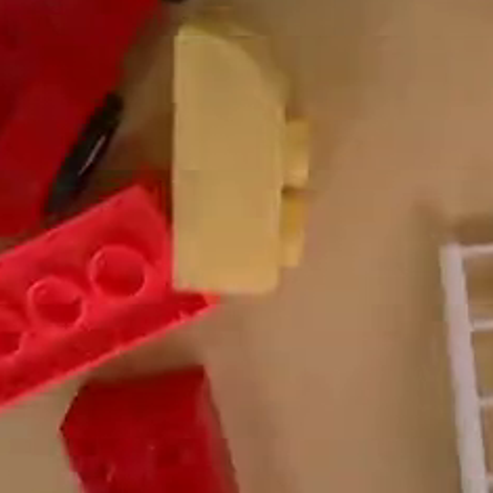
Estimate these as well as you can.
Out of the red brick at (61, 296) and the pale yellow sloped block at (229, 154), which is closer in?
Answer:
pale yellow sloped block
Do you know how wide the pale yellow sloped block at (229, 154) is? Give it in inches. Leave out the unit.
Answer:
1.0
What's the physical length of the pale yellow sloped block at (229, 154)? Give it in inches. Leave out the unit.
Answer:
2.0
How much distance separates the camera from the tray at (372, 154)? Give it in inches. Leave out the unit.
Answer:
7.1
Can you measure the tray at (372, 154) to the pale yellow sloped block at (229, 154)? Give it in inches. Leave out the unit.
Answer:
1.7
